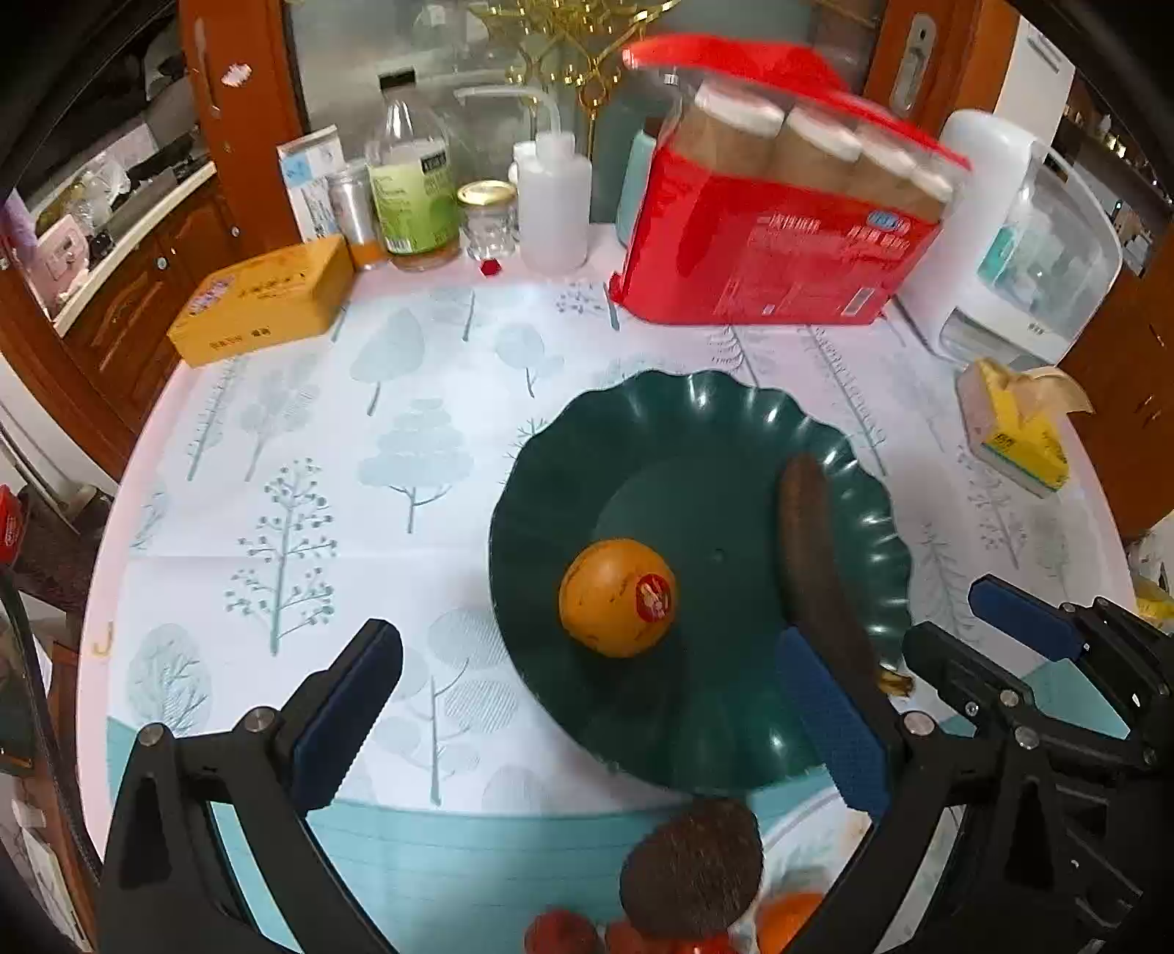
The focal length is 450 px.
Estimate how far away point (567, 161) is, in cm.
28.3
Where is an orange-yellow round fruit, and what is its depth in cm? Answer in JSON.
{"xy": [617, 594], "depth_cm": 17.4}
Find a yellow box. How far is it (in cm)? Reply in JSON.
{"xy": [279, 296], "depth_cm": 28.0}
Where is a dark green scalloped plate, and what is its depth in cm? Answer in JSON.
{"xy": [670, 461], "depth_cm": 26.6}
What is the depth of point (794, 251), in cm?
26.4
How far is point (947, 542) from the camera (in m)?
0.256
